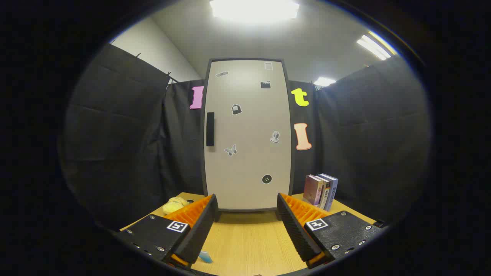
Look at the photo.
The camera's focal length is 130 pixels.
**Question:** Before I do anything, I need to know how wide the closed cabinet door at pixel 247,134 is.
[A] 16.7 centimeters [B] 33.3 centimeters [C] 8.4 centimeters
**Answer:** [B]

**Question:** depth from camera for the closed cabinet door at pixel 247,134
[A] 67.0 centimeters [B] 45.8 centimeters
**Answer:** [B]

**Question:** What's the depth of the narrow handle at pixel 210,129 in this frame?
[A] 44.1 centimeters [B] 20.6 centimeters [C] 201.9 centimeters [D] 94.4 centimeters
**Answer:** [A]

